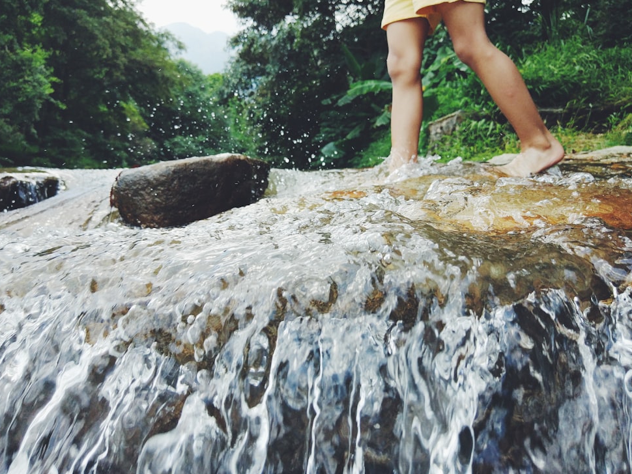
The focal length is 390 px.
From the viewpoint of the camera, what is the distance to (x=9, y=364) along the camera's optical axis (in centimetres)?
93

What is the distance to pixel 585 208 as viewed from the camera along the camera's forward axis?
1.34 m

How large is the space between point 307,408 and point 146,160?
18.2 metres

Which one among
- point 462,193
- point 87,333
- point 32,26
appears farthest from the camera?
point 32,26

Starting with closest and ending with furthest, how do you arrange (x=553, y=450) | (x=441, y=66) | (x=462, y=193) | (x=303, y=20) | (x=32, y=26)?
(x=553, y=450), (x=462, y=193), (x=441, y=66), (x=303, y=20), (x=32, y=26)

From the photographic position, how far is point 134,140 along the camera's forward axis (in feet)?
53.8

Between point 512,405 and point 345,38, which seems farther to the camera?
point 345,38

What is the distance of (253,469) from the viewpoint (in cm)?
77

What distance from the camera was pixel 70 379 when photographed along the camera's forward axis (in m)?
0.87

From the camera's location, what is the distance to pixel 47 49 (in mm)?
13321

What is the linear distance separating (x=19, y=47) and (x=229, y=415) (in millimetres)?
13054

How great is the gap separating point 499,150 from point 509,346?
168 inches

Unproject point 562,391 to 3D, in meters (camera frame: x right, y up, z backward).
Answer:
(0.49, -0.31, -0.79)

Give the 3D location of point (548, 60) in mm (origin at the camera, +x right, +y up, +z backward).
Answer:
(3235, 2451, -5456)

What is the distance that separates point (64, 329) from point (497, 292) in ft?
3.31

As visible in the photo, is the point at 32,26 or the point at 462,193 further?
the point at 32,26

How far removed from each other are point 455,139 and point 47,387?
17.3ft

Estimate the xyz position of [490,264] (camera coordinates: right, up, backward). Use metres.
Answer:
(0.40, -0.06, -0.90)

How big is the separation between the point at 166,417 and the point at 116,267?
0.47 metres

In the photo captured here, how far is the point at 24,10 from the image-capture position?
30.3ft

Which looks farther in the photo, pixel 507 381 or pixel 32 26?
pixel 32 26

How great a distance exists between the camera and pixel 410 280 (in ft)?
2.92

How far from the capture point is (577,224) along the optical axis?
1.11 metres
